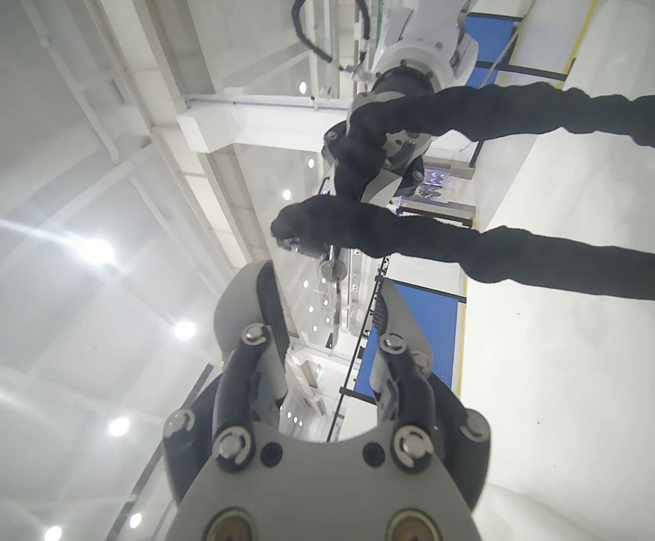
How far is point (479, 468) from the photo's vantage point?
0.06 m

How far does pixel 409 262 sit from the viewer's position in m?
3.24

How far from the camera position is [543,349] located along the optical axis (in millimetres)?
298

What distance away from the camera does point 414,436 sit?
0.06 metres

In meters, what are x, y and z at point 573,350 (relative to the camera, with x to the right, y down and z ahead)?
(0.269, 0.073, 0.245)

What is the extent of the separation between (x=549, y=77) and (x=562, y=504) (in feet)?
8.69

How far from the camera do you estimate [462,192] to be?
14.185ft

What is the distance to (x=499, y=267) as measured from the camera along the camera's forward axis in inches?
3.92

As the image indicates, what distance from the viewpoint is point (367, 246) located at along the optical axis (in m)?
0.11

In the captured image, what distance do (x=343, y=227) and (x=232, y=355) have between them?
72mm

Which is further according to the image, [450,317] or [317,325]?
[317,325]

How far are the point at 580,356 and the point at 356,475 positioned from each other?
1.027 ft

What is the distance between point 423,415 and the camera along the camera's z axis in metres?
0.07

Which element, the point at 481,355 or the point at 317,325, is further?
the point at 317,325

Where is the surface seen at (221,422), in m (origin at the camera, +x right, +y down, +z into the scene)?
(-0.029, 0.039, 0.066)

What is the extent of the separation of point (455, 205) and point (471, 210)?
0.24 m

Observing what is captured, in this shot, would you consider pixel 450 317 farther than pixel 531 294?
Yes
